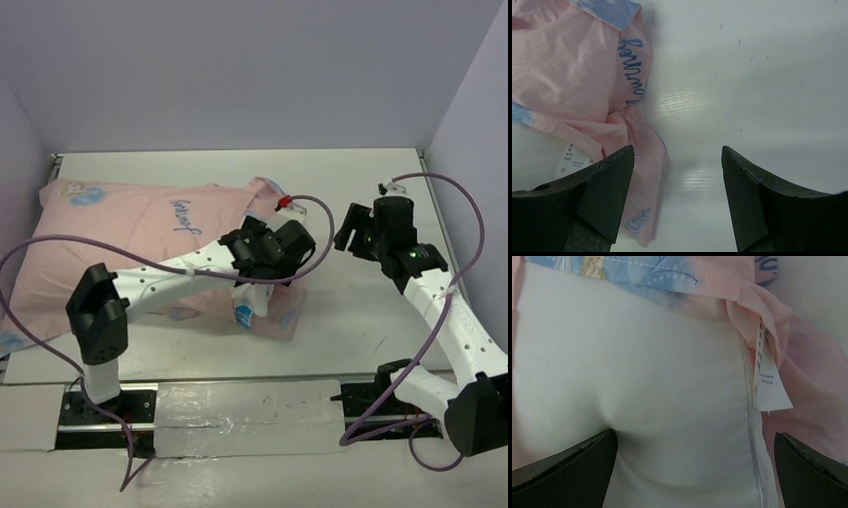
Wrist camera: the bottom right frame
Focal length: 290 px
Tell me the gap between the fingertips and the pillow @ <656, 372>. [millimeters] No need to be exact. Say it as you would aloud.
thirty-eight millimetres

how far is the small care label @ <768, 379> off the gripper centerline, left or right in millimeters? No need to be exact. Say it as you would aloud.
thirty-eight millimetres to the right

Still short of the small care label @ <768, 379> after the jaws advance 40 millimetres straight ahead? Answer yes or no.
no

